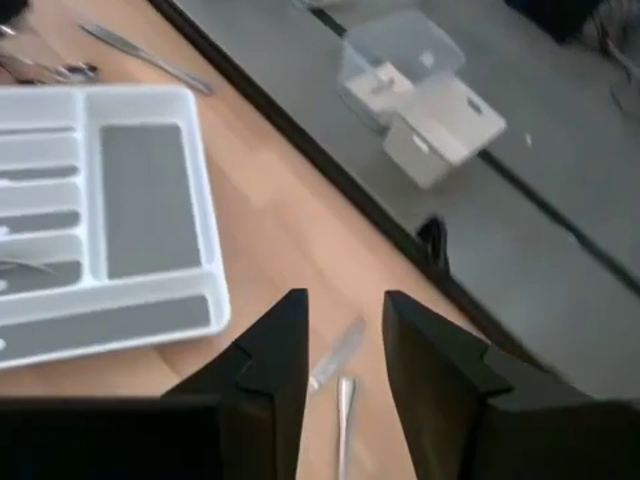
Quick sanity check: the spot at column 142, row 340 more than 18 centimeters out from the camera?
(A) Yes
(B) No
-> (A)
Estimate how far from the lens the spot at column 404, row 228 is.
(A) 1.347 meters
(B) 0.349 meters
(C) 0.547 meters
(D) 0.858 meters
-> (C)
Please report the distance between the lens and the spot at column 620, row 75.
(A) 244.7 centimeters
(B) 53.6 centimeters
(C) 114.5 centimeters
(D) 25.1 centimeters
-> (A)
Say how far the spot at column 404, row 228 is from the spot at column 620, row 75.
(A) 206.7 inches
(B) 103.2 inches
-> (B)
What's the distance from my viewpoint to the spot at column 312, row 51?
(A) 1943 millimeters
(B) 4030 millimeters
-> (A)
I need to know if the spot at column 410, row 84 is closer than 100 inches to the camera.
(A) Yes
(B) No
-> (A)
